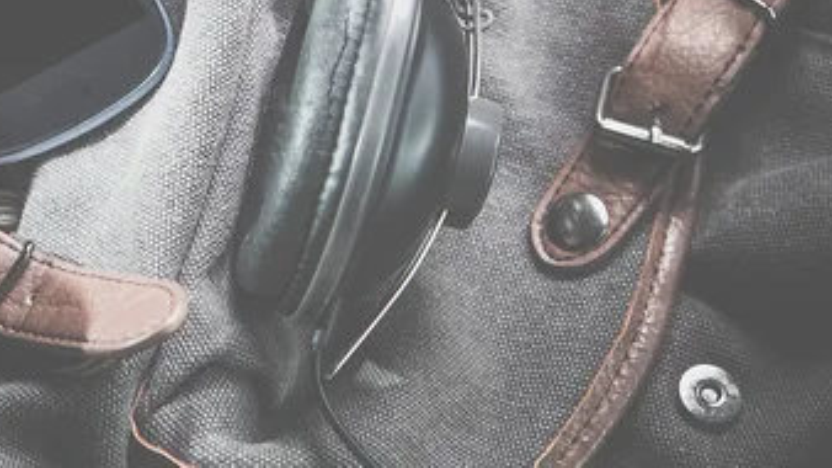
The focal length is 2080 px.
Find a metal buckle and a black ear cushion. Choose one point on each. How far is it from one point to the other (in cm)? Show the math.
Metal buckle: at (638, 131), depth ≈ 50.7 cm
Black ear cushion: at (313, 121), depth ≈ 44.2 cm
Gap across the image ≈ 8.5 cm
Depth gap = 50.7 - 44.2 = 6.5 cm
Total distance = sqrt(gap across the image^2 + depth gap^2) = sqrt(8.5^2 + 6.5^2) = 10.7 cm
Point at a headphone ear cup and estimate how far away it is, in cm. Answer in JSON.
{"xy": [363, 134], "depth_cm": 43.7}
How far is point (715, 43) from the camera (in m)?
0.507
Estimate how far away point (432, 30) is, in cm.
45.6
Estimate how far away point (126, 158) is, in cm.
49.5
